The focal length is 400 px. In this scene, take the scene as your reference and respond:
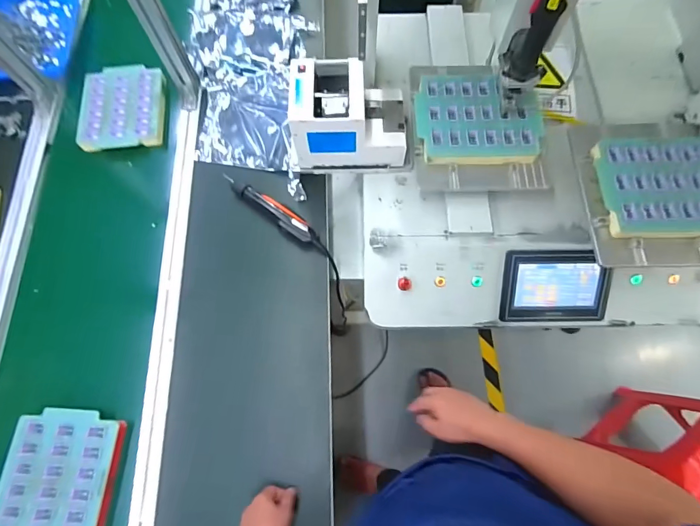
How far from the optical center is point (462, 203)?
2.471 feet

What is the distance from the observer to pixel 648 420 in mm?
1192

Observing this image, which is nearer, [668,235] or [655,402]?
[668,235]

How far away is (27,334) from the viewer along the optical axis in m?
0.816

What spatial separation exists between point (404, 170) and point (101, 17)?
3.129 ft

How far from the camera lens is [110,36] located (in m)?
1.082

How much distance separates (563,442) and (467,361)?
961 mm

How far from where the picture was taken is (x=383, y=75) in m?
0.868

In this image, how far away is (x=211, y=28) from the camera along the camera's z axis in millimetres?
978

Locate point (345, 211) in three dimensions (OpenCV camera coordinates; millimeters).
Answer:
(-11, -120, 928)

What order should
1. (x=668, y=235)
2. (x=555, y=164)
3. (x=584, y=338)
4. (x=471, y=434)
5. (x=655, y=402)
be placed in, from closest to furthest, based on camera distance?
1. (x=471, y=434)
2. (x=668, y=235)
3. (x=555, y=164)
4. (x=655, y=402)
5. (x=584, y=338)

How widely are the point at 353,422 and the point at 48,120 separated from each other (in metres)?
1.232

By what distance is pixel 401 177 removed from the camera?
78.0cm

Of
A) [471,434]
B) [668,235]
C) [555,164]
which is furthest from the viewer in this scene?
[555,164]

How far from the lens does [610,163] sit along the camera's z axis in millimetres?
687

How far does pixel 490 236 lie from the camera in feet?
2.413

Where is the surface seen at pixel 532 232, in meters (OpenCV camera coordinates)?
(0.338, -0.057, 0.735)

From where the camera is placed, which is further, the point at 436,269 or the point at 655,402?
the point at 655,402

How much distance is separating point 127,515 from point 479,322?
2.359 ft

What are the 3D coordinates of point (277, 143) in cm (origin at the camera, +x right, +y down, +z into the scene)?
(-16.0, -26.4, 88.0)

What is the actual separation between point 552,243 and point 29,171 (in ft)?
3.654

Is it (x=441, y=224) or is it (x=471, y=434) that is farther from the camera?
(x=441, y=224)

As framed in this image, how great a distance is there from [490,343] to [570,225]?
81.1 cm
